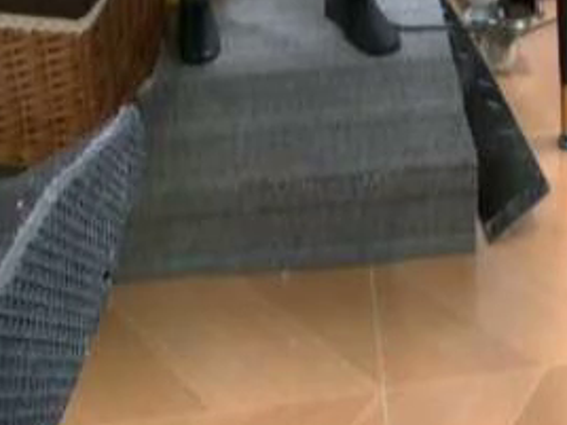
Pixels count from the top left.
How far away from the viewer does the surface at (439, 201) sit? A rough figure will do.
95 centimetres

How do the surface at (151, 26) and the surface at (263, 132) compare, which is closer to the camera?
the surface at (263, 132)

How much distance lies between the surface at (439, 201) and the surface at (235, 284), point to point? A rough figure will do.
30 centimetres

Tell me how far into the scene the surface at (77, 98) sits, measured from the camera. A rough figure will do.
97 centimetres

In this picture, how far from the camera is the surface at (375, 178)? A rough figure will do.
94 centimetres

How far is the surface at (235, 284) from where the picture was taken? A rough figure will do.
100 centimetres

Let me know the depth of the surface at (392, 282). A rough figure will do.
96 centimetres

